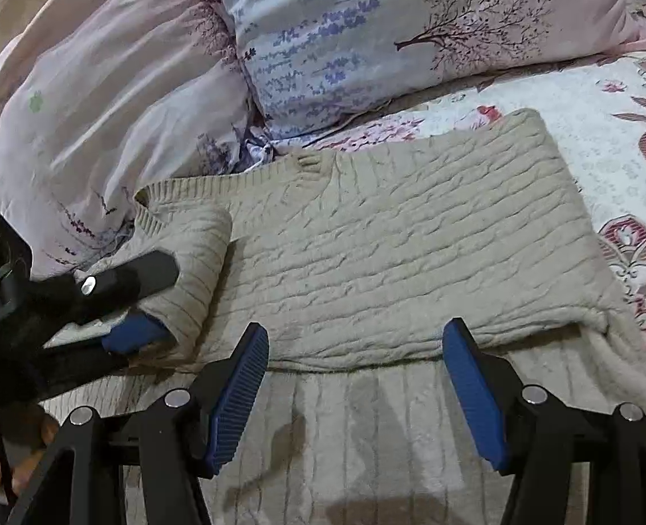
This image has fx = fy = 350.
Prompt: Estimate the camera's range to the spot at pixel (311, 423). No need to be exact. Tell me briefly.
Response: Roughly 6 inches from the viewpoint.

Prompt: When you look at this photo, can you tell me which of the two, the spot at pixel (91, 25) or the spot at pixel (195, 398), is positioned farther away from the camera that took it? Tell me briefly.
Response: the spot at pixel (91, 25)

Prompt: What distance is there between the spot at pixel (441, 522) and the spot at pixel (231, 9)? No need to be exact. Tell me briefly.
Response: It's about 15 inches.

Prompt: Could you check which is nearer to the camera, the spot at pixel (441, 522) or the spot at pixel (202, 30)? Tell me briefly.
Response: Looks like the spot at pixel (441, 522).

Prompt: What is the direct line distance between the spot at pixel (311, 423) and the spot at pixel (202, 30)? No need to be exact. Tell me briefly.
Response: Around 13 inches, point to point.

